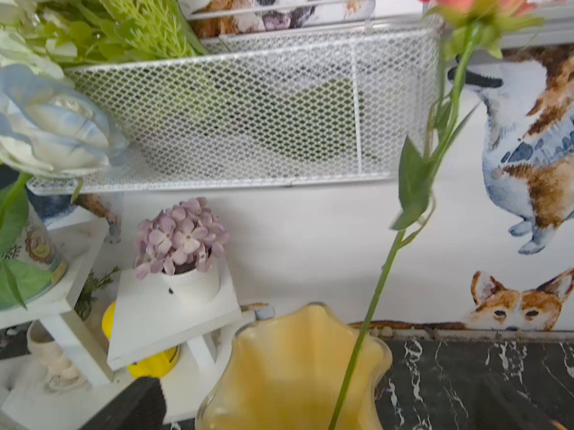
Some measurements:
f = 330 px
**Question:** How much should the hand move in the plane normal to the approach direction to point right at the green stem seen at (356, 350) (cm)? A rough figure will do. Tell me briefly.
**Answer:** Move 3 cm right and 14 cm down.

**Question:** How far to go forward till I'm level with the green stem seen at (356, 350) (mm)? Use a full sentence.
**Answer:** Along the tool axis, the green stem seen at (356, 350) sits beyond the tool tip by 134 mm.

